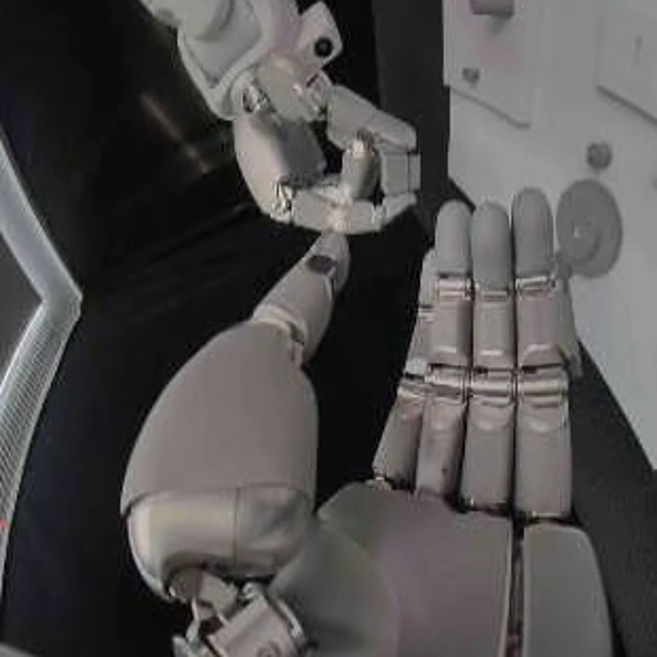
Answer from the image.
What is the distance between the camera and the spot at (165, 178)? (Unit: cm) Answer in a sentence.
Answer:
The depth of the spot at (165, 178) is 113.7 cm.
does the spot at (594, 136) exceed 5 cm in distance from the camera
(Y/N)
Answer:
Y.
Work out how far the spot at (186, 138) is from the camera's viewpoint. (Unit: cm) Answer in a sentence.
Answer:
Looking through the camera, the spot at (186, 138) is about 106.4 cm away.
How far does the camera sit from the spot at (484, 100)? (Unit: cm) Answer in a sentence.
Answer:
The distance between the lens and the spot at (484, 100) is 22.8 cm.
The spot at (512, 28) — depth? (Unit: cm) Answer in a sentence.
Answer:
The spot at (512, 28) sits 15.3 cm from the camera.
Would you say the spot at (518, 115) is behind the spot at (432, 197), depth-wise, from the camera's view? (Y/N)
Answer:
N.
